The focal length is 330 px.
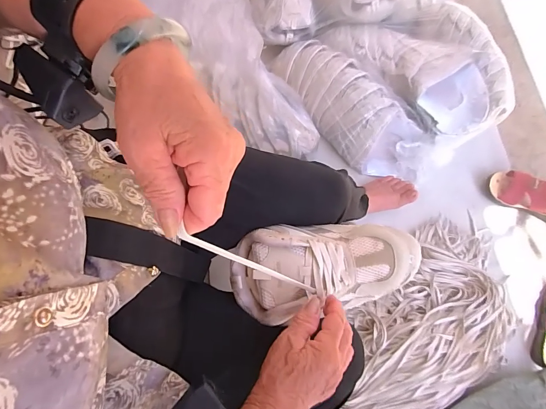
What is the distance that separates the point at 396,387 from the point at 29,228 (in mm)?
760

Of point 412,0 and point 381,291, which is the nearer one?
point 381,291

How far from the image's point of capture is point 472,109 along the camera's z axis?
0.783m

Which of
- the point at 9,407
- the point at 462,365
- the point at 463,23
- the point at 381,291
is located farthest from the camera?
the point at 463,23

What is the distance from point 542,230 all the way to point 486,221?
5.72 inches

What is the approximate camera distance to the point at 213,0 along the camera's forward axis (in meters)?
0.709

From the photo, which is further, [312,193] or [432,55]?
[432,55]

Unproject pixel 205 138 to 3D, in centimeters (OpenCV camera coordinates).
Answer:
(-3.6, -3.5, 17.0)

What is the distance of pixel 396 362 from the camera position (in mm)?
726

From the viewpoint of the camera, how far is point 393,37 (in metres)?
0.798

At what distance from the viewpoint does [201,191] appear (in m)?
0.182

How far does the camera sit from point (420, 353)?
72.1cm

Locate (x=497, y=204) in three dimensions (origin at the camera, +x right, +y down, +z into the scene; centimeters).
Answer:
(57.6, -0.2, 91.6)

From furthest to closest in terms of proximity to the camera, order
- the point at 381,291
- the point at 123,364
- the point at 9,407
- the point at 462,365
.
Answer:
the point at 462,365 → the point at 381,291 → the point at 123,364 → the point at 9,407

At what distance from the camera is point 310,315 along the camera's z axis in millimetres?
337

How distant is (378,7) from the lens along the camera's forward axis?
758 mm

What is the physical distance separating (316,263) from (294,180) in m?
0.110

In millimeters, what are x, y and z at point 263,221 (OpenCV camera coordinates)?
(-13, 21, 416)

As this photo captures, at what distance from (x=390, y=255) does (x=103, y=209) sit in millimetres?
319

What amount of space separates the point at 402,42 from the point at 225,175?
78.3cm

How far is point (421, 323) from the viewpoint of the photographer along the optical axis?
29.09 inches

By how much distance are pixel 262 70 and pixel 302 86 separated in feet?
0.531

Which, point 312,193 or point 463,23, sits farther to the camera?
point 463,23
